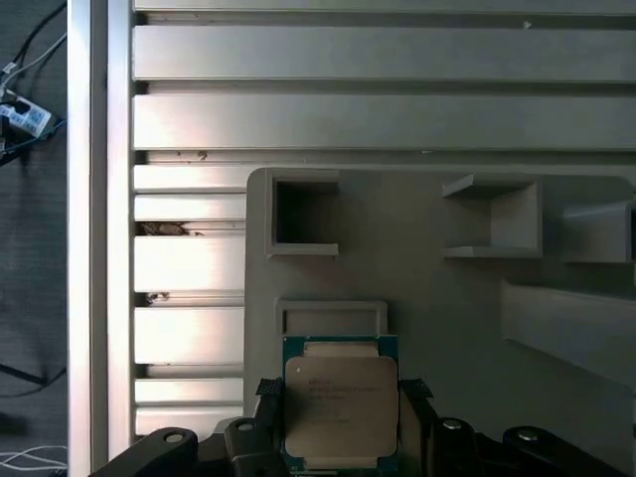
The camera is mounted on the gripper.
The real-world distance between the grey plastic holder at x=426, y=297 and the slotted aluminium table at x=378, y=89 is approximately 0.120 m.
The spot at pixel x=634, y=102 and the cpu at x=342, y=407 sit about 0.240 m from each other.
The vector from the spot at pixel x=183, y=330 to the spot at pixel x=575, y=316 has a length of 0.190 m.
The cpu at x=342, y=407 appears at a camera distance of 0.142 m.
